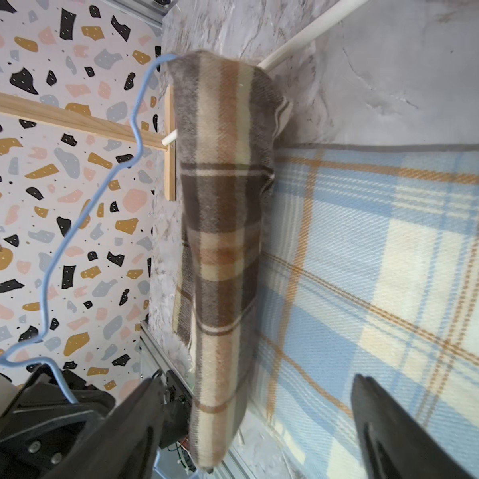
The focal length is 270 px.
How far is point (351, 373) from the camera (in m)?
0.24
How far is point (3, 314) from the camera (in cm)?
56.9
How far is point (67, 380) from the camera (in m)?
0.23
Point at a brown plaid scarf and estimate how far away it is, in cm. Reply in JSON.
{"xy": [231, 108], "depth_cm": 20.9}
